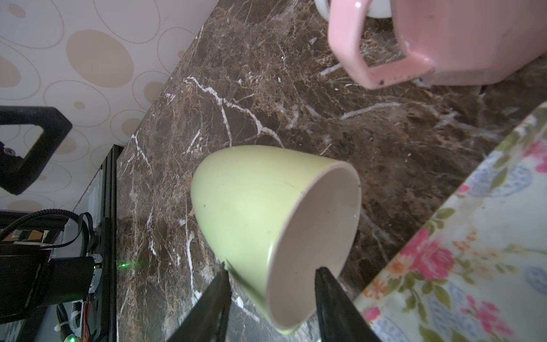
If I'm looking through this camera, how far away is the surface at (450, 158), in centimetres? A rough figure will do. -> 11
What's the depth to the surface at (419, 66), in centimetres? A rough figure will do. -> 10
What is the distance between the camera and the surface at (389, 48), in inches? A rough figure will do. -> 6
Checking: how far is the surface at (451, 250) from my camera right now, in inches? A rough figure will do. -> 4
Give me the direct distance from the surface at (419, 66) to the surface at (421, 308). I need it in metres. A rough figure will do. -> 0.12
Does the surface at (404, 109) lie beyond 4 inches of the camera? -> yes
